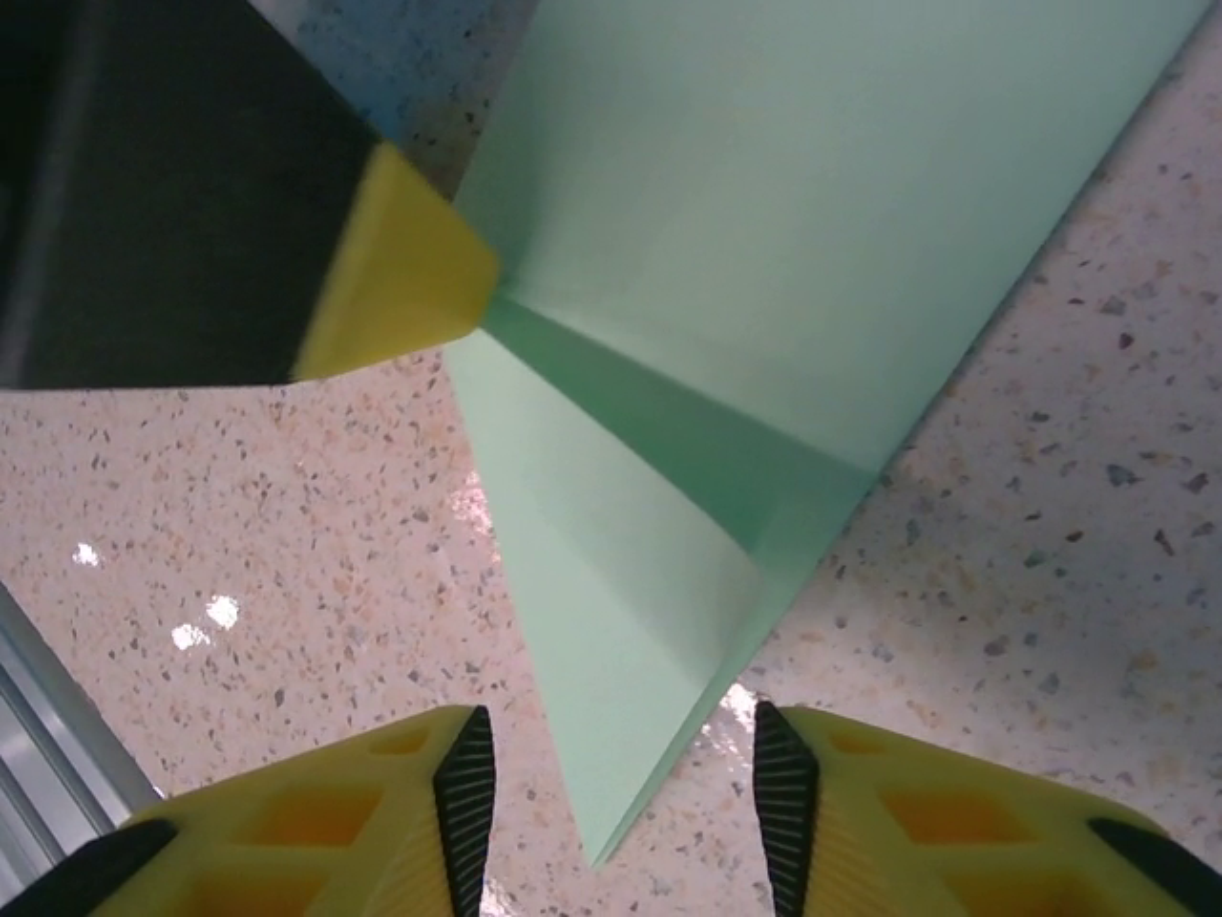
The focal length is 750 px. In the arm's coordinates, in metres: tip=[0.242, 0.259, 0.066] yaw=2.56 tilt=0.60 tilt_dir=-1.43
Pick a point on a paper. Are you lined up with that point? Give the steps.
Paper: pixel (760, 214)
Where the gripper would land if lowered straight down: (744, 636)
Offset right in the picture ≈ 0.004 m
Offset up in the picture ≈ 0.081 m
Picture right, in the arm's axes = (cos(yaw), sin(yaw)) = (cos(2.56), sin(2.56)) = (-0.836, 0.549)
Picture up, in the arm's axes = (-sin(yaw), cos(yaw)) = (-0.549, -0.836)
Move = offset right · picture right + offset up · picture up = 0.004 · (-0.836, 0.549) + 0.081 · (-0.549, -0.836) = (-0.048, -0.066) m
Target = tip + move = (0.242, 0.259) + (-0.048, -0.066) = (0.194, 0.193) m
Length of the move = √((-0.048)² + (-0.066)²) = 0.082 m
Lined up (within 0.02 m)? 0.082 ≥ 0.02, so no
